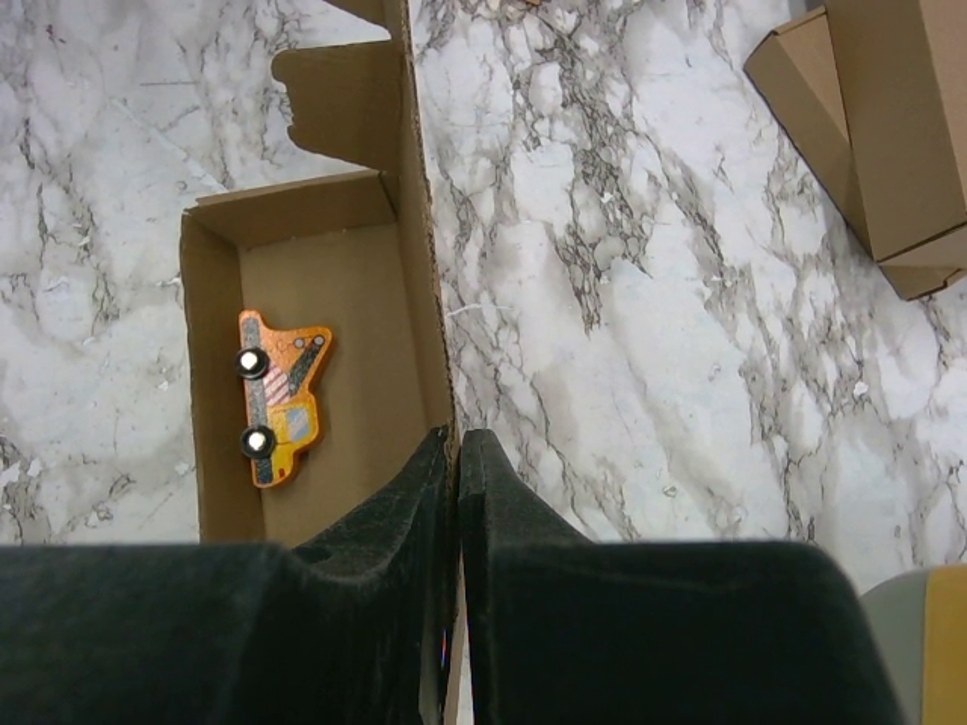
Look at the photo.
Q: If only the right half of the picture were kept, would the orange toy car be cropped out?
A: yes
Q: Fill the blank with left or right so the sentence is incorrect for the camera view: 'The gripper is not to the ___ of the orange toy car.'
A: right
